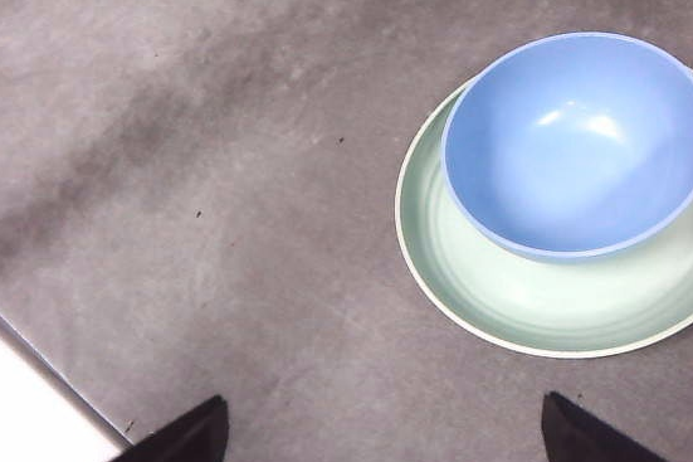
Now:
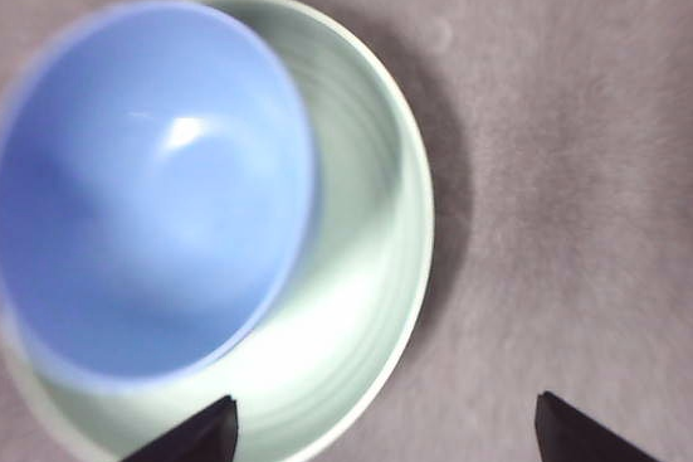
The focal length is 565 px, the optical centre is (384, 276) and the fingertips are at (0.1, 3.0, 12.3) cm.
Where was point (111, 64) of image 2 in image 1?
[571, 64]
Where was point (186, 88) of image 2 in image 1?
[611, 100]
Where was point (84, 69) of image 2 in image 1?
[549, 63]
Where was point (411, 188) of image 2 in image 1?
out of view
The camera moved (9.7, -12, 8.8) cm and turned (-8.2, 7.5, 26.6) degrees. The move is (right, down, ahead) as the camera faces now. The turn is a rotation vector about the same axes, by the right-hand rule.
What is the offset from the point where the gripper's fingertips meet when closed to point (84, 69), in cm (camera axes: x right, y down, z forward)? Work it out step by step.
Match in image 1: (549, 63)
Lens distortion: small
Corrected for the turn = (549, 63) rotated by (8.2, -7.5, -26.6) degrees = (346, -67)
Shift in x = 346 − 84 = 262 px
Pixels from centre = 346 − 384 = -38 px
Depth = (focal length × move right − pixels from centre × move ahead) ÷ shift = (565 × 9.7 − (-38) × 8.8) ÷ 262 = (5480.5 − (-334.4)) ÷ 262 = 5814.9 ÷ 262 = 22.2 cm
Right of the camera = (x − centre x) × depth ÷ focal length = (84 − 384) × 22.2 ÷ 565 = -11.8 cm
Down from the camera = (y − centre y) × depth ÷ focal length = (69 − 276) × 22.2 ÷ 565 = -8.1 cm
From the fingertips = (right, down, depth) − fingertips = (-11.8, -8.1, 22.2) − (0.1, 3.0, 12.3) = (-11.9, -11.1, 9.9) cm
Between the fingers? no
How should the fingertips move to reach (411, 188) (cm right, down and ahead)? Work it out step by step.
Match in image 1: out of view, so can't triangulate
Depth ≈ 21.2 cm
Right of the camera = (x − centre x) × depth ÷ focal length = (411 − 384) × 21.2 ÷ 565 = 1.0 cm
Down from the camera = (y − centre y) × depth ÷ focal length = (188 − 276) × 21.2 ÷ 565 = -3.3 cm
From the fingertips = (right, down, depth) − fingertips = (1.0, -3.3, 21.2) − (0.1, 3.0, 12.3) = (0.9, -6.3, 8.9) cm
Between the fingers? no
